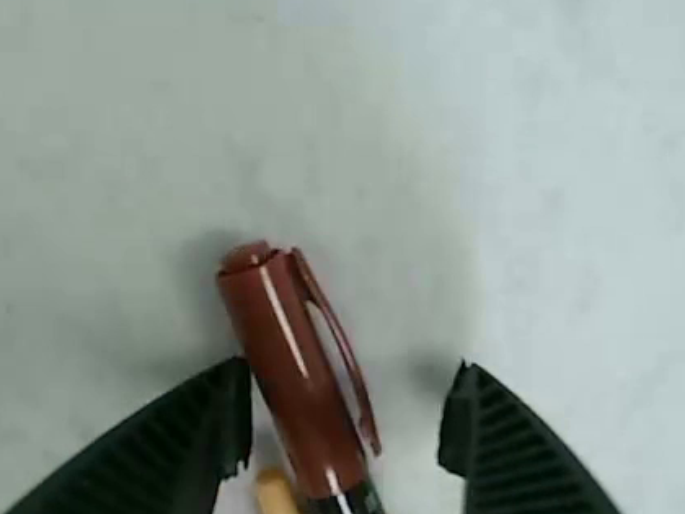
Is the brown pen at (294,345) farther from the camera than pixel (369,377), or is it the other way around?

pixel (369,377)

how far apart the tabletop at (0,115) and pixel (615,258)
(Unit: inches) Roughly is fine.

4

Estimate how far from the lens the tabletop at (0,115) is. (Unit: inches) Roughly is fine.

5

How far does the camera sit from pixel (638,146)? (Unit: inches) Roughly is fine.

5

How far away from the viewer does pixel (601,446) sit? (Unit: inches) Roughly is fine.

6

Estimate the real-world distance between pixel (416,513) and the brown pen at (294,345). (Unit: inches) Roughly is fine.

2

